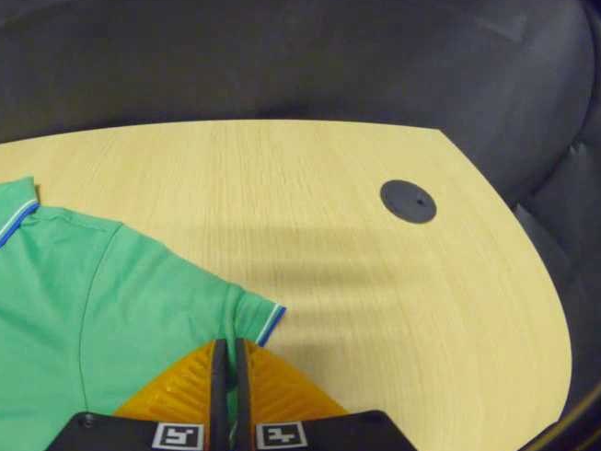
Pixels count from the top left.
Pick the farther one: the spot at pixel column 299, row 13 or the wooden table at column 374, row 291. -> the spot at pixel column 299, row 13
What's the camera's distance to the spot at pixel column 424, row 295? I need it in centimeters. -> 18.0cm
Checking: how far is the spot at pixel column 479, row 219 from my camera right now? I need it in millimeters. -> 247mm
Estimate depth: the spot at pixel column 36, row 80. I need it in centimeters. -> 19.2cm
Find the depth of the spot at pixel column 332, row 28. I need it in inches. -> 9.6in
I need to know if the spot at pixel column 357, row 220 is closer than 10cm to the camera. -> no
